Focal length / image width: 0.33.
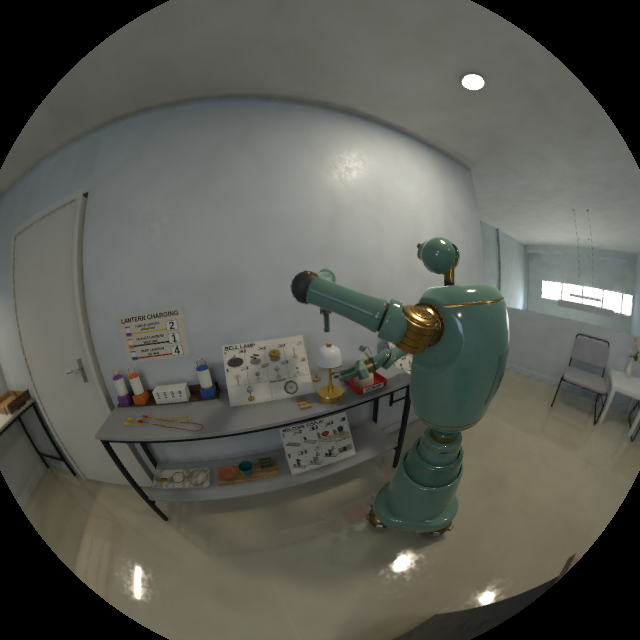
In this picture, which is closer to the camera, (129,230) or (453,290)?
(453,290)

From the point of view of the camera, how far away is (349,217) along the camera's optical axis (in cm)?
116.3

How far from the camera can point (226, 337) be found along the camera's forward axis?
3.387ft

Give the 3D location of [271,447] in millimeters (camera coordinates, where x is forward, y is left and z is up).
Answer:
(1242, 329, -864)

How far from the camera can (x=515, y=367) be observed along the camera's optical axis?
214.0cm

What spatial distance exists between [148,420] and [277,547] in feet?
3.182

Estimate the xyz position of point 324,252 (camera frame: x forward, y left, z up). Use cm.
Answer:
(114.7, -2.5, 37.6)

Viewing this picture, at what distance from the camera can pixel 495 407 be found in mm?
1589

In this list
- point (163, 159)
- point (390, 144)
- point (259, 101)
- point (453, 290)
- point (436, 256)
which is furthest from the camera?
point (390, 144)

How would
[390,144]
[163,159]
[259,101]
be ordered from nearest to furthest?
[163,159], [259,101], [390,144]

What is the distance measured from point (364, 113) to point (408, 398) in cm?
197.8

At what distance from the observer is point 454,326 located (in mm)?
456

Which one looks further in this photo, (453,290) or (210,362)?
(210,362)

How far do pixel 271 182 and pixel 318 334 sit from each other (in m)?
0.900

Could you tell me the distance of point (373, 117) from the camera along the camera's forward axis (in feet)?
3.461

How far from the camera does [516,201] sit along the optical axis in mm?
1968

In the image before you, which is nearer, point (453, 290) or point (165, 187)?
point (453, 290)

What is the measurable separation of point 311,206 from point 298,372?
896 millimetres

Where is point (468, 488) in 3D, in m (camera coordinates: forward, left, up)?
(0.862, -1.003, -1.138)

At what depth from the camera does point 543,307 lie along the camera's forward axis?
4.764 metres

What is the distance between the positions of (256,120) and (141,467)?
7.741 ft

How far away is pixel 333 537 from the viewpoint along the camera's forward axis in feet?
2.445

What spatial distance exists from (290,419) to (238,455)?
0.738 meters
